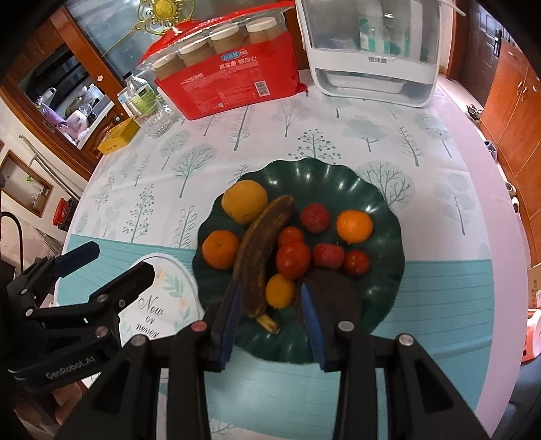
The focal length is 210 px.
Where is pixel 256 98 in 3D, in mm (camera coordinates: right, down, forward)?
(-32, -286, 372)

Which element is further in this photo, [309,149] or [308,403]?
[309,149]

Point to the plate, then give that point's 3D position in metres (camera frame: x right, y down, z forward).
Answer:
[337, 175], at (0.082, -0.071, 0.240)

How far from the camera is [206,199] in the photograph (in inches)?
12.09

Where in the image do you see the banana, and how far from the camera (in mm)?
(259, 253), 210 mm

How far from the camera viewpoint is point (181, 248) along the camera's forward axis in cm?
28.4

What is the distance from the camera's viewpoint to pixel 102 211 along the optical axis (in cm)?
39.7

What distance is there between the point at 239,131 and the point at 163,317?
343 millimetres

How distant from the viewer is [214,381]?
199 mm

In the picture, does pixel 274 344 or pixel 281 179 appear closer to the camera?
pixel 274 344

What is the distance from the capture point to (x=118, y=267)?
0.308m

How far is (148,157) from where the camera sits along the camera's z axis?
416 mm

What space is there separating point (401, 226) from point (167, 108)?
0.598 m

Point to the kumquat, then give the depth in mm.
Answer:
(279,290), 194 mm

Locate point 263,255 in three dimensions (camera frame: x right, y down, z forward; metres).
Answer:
(-0.008, 0.023, 0.211)

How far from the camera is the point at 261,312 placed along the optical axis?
0.650 feet

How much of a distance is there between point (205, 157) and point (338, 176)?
0.242 meters

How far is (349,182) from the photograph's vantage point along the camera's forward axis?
0.233 metres

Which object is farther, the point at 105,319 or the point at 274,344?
the point at 274,344

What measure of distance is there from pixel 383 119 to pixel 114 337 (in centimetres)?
43.1
